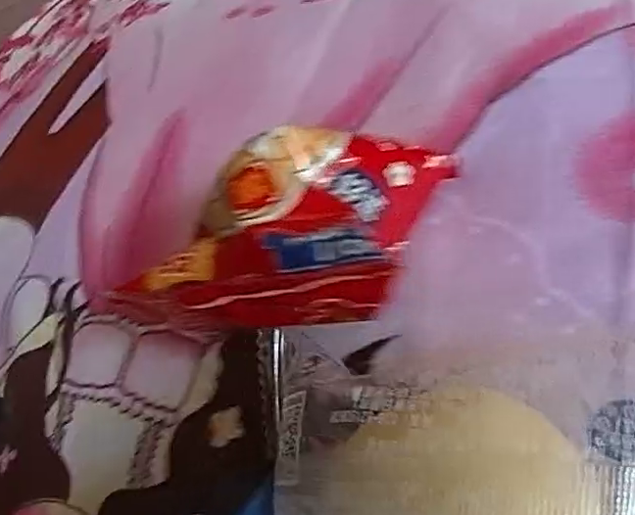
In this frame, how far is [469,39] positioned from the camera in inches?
7.32

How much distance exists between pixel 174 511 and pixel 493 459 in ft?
0.303

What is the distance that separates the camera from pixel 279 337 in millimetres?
157

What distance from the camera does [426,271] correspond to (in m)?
0.150

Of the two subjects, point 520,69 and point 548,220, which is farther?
point 520,69

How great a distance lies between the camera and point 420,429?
110 millimetres

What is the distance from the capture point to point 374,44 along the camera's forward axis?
205 millimetres

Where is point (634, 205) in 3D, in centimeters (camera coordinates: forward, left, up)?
(13.3, -7.7, 1.4)

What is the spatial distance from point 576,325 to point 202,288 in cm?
8.3

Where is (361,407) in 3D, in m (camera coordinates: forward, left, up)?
(0.128, -0.009, -0.032)

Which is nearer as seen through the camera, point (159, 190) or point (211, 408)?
point (211, 408)

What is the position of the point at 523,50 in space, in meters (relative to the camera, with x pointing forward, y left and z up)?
(0.174, -0.061, 0.066)

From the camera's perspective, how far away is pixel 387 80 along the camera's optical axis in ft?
0.629

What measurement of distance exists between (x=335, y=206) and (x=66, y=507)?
5.18 inches

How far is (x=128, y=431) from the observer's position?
0.170 meters

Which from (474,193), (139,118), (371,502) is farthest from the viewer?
(139,118)

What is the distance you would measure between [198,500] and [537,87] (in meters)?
0.149

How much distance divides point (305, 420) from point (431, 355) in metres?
0.033

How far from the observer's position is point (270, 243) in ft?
0.389

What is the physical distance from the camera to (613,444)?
0.108 metres

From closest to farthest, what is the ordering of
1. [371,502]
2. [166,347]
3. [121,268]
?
[371,502] < [166,347] < [121,268]

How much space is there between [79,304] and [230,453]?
8.7cm
